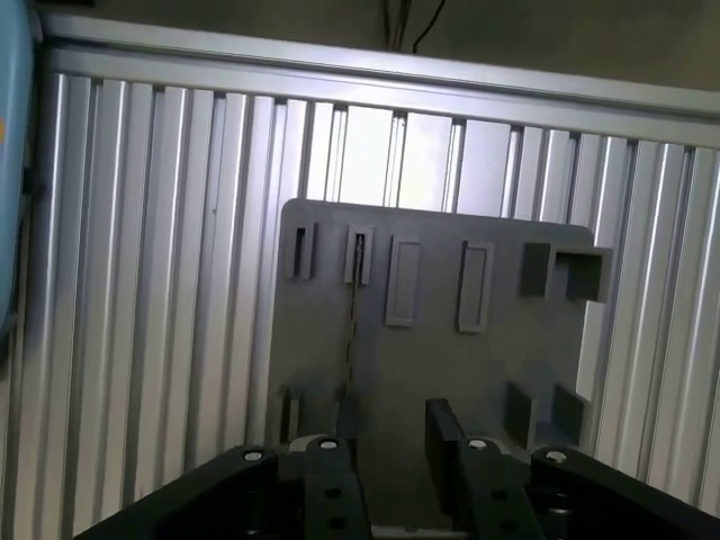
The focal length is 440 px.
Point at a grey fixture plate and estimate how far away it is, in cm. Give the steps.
Position in the image: (470, 300)
Edge pixels: (271, 355), (574, 383)
Apparent span = √((574 - 271)² + (383 - 355)²) = 304 px
Actual span ≈ 20.6 cm
Distance = focal length × actual span / apparent span = 440 × 20.6 / 304 = 29.8 cm
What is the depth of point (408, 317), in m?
0.285
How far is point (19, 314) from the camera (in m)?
0.293
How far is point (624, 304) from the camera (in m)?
0.305
